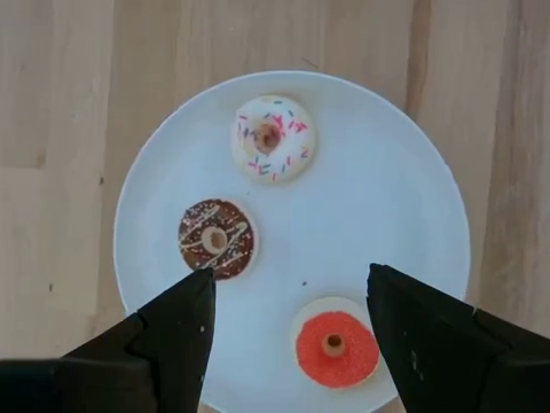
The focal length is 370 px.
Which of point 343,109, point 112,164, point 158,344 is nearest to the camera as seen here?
point 158,344

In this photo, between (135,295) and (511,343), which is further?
(135,295)

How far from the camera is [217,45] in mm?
233

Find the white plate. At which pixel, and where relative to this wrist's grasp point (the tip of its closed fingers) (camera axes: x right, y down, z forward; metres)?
(423,207), offset (0.078, -0.020, 0.100)

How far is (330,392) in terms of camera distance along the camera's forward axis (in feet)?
0.709

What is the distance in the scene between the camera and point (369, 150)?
217mm

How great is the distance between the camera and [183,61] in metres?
0.236

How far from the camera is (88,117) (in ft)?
0.811

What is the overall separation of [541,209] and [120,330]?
23.6 centimetres

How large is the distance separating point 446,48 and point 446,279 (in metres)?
0.134

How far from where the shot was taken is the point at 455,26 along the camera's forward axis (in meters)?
0.223

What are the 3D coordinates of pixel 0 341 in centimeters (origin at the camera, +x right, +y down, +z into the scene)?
(-21.1, 10.3, 27.0)

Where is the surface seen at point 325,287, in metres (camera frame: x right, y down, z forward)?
(0.031, 0.049, 0.228)

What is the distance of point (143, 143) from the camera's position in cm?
24.3

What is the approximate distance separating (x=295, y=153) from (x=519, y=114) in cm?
13.0

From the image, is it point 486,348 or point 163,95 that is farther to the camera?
point 163,95

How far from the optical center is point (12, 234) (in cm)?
26.7

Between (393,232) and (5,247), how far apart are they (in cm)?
27.8
